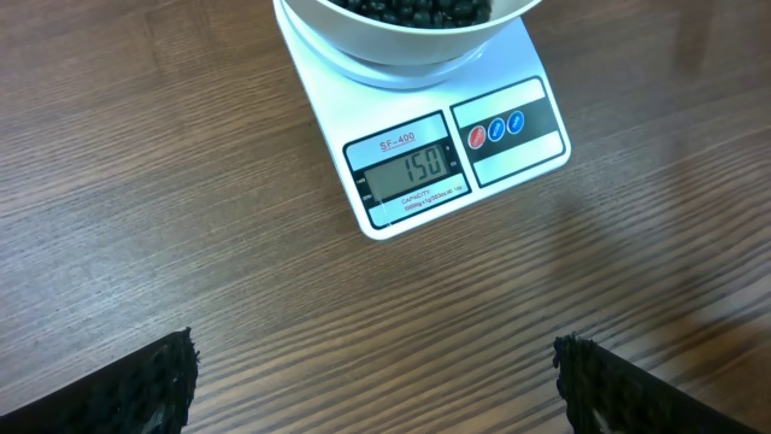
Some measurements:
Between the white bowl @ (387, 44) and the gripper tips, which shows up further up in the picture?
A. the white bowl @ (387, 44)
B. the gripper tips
A
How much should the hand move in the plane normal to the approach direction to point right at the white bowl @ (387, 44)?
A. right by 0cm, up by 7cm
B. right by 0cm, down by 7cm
A
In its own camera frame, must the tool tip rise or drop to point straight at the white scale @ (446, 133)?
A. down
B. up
B
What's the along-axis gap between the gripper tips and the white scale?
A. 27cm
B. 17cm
B
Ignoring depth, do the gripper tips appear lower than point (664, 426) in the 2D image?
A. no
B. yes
A
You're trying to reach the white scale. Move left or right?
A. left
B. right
B
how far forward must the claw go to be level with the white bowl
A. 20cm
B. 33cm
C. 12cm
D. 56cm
C
